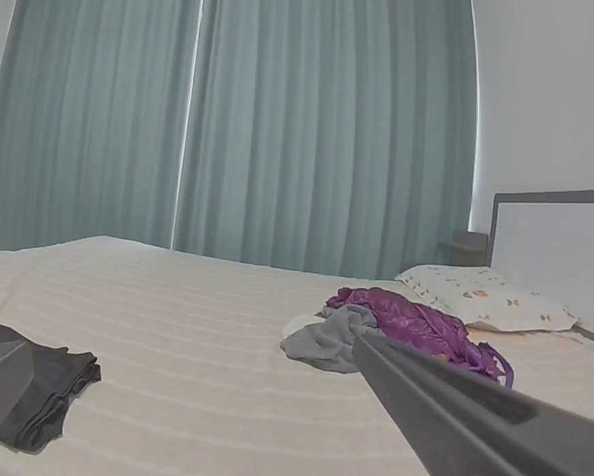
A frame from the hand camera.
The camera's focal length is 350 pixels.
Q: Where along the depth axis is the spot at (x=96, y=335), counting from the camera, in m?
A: 0.65
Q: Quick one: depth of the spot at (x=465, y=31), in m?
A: 1.89
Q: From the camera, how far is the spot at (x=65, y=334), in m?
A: 0.61
